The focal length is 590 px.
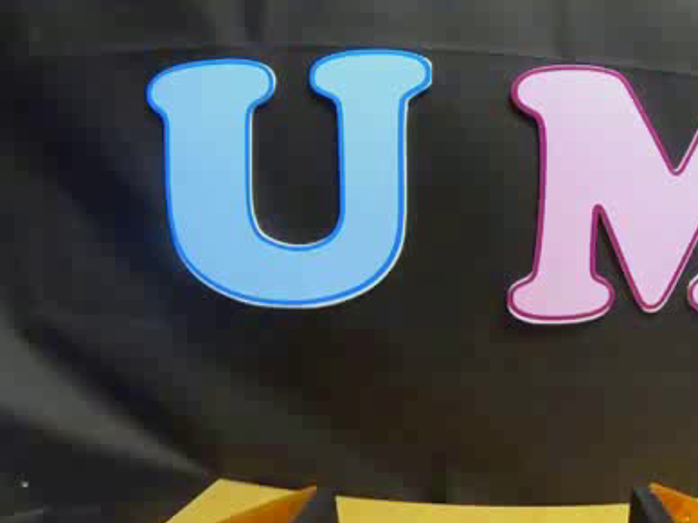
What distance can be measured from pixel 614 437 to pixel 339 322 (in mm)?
372

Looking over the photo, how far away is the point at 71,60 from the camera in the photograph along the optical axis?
2.229 ft

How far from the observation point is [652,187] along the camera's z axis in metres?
0.542

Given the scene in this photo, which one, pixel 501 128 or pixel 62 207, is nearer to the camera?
pixel 501 128

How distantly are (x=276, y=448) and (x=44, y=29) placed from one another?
2.429 feet

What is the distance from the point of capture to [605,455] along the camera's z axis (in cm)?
63.2

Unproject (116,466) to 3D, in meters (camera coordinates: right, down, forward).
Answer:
(-0.355, 0.331, 0.747)

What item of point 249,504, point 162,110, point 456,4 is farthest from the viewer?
point 249,504

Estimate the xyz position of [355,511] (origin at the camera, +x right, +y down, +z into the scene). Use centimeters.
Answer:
(-0.8, 37.8, 70.9)

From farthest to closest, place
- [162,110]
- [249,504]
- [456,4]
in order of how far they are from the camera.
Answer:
[249,504], [162,110], [456,4]

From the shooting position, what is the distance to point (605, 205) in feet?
1.835

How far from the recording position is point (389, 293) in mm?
643

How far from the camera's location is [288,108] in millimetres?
621

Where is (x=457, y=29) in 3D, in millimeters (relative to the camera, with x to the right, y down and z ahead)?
(108, -288, 574)

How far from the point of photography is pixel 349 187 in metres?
0.619

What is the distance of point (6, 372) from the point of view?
0.679 metres

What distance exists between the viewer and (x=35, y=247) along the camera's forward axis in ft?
2.279

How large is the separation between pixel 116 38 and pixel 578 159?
0.601 metres

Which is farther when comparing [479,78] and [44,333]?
[44,333]

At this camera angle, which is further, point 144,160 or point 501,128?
point 144,160

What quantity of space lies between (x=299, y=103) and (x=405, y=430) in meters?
0.461

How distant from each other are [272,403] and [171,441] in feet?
0.612

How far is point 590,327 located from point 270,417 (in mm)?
426
